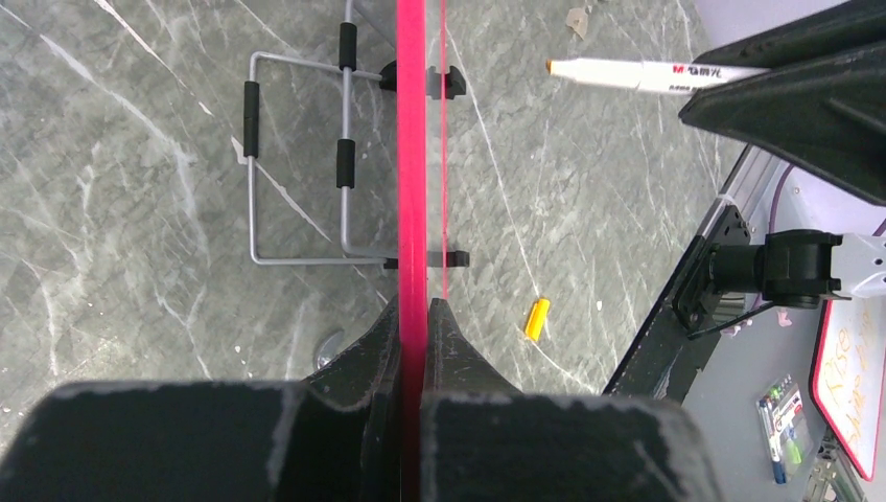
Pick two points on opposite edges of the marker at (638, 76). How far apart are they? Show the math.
Real span: about 5.8 cm
Endpoints: (547, 71), (731, 82)
Span in pixels = sqrt((731 - 547)^2 + (82 - 71)^2) = 184 px
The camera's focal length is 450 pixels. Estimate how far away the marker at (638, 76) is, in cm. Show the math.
Depth = focal length * real span / span in pixels = 450 * 5.8 / 184 = 14.2 cm
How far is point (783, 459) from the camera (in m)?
0.691
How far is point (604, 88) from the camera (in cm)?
51.6
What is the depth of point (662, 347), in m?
0.553
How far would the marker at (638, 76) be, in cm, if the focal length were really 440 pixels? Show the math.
Depth = focal length * real span / span in pixels = 440 * 5.8 / 184 = 13.9 cm
